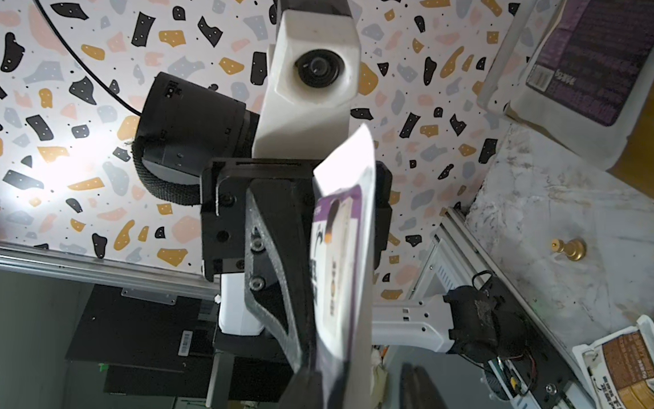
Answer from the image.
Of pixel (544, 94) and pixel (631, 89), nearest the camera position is pixel (631, 89).
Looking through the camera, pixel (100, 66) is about 65.6 centimeters away.
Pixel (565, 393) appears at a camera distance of 51.7 centimeters.
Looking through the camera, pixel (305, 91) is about 18.1 centimeters away.
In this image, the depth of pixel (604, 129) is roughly 16.3 centimeters.
